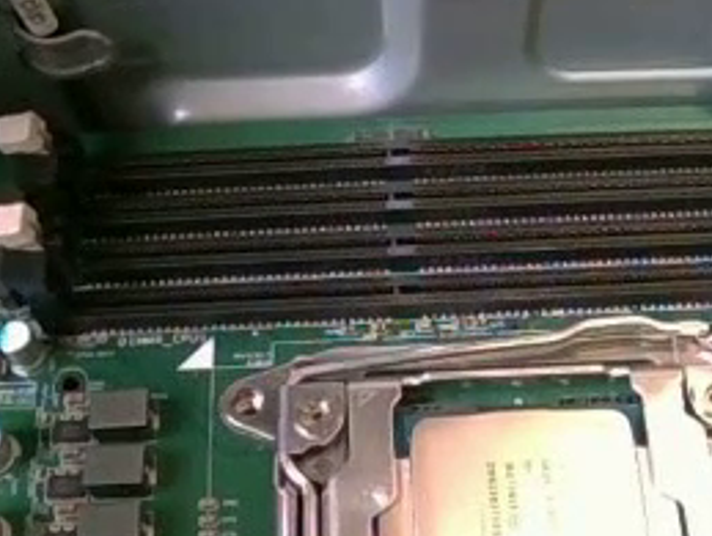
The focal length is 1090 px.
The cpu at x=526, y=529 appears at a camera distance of 0.174 m.
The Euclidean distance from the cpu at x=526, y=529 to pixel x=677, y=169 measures 0.084 m.
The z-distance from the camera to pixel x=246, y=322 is 0.204 m.
